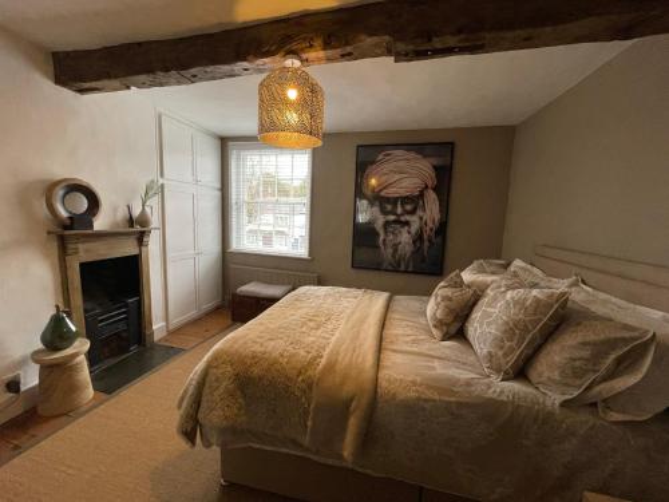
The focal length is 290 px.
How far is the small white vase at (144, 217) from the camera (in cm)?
262.5
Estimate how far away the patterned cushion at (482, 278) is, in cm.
242.4
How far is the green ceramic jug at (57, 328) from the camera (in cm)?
189.8
